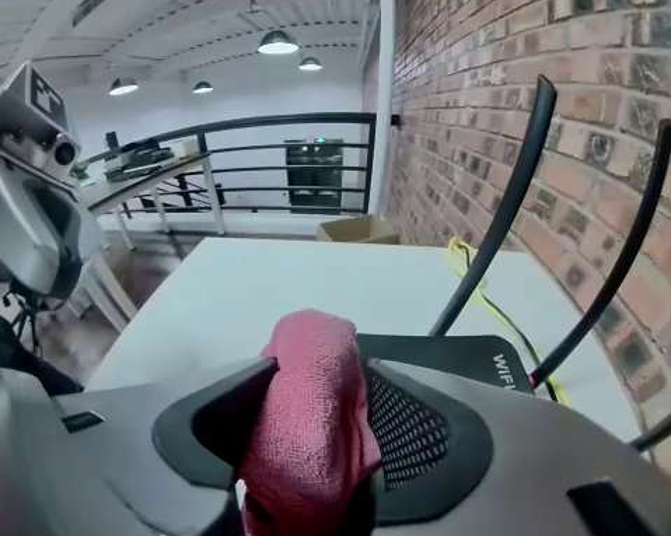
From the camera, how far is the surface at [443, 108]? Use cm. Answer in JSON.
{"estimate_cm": 64.3}
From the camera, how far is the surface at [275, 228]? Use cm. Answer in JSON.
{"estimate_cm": 187.5}
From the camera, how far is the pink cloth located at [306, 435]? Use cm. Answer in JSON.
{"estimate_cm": 7.0}
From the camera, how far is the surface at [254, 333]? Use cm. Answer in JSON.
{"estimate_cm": 20.4}
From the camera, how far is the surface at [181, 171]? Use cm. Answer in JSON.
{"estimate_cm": 117.2}
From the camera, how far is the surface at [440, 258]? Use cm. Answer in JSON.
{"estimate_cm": 31.2}
